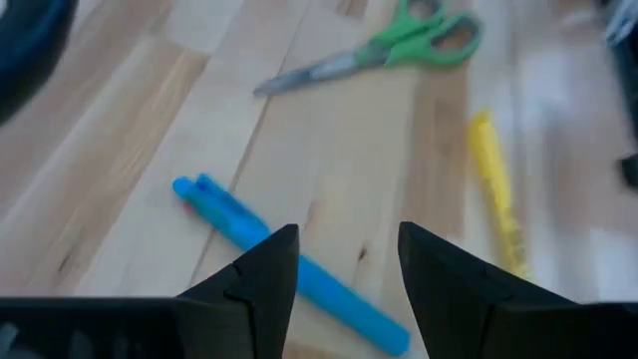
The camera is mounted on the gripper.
> If you pull the yellow highlighter at column 483, row 139 toward the centre of the photo, on which side of it are you, left or right?
left
> Holding the gripper still, which way must the yellow highlighter at column 483, row 139 be shifted, right or left as the camera sees it, to end up at the gripper?
left
> Reading the image from its top edge downward, does the blue pen at column 213, row 202 come after the yellow highlighter at column 483, row 139?
yes
